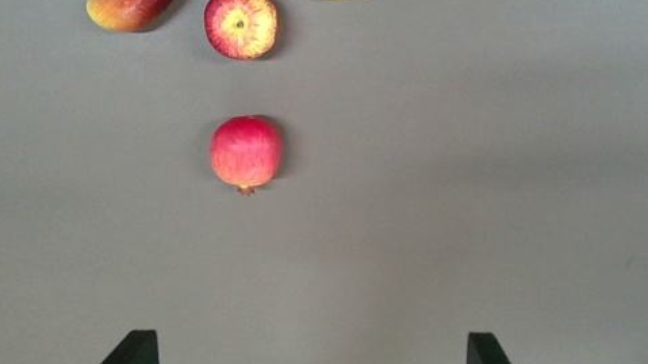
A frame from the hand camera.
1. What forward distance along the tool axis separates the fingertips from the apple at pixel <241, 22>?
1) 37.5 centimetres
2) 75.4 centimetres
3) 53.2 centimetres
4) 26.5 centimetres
1)
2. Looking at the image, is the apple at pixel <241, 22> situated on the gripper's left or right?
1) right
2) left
2)
